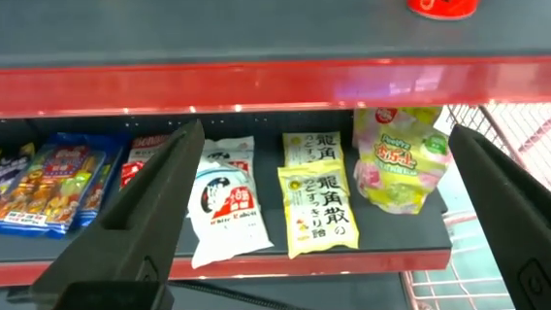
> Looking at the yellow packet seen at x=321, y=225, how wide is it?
116 mm
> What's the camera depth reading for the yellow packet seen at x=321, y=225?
551 mm
